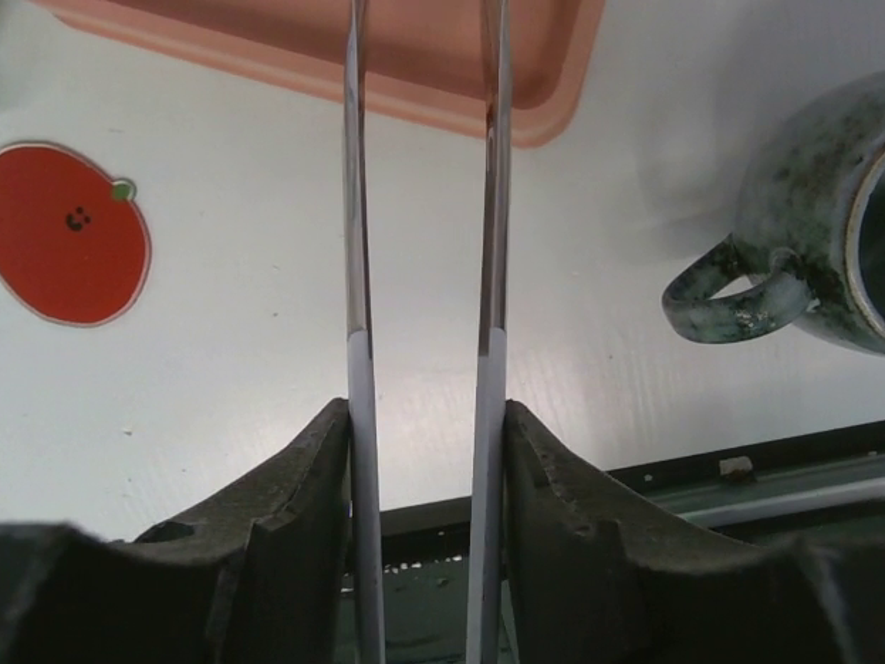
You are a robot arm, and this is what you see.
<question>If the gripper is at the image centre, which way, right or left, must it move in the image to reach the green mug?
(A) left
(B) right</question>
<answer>B</answer>
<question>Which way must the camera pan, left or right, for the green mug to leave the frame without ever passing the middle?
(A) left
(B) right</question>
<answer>A</answer>
